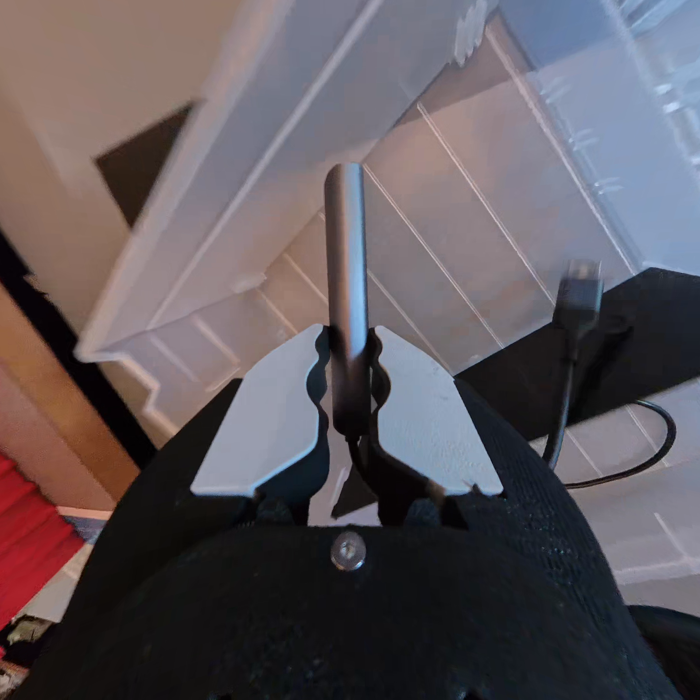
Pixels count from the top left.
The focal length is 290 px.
Is the point at x=220, y=320 located more distant from the camera compared to the point at x=262, y=295? Return a boolean.
false

Please tell me the depth of the point at x=9, y=666 as seen from the camera.
roughly 2.124 m

Is it the point at x=38, y=129 or the point at x=436, y=160 that's farther from the camera?
the point at x=38, y=129

Compare the point at x=196, y=672 with the point at x=224, y=452: which one is closer to the camera?
the point at x=196, y=672

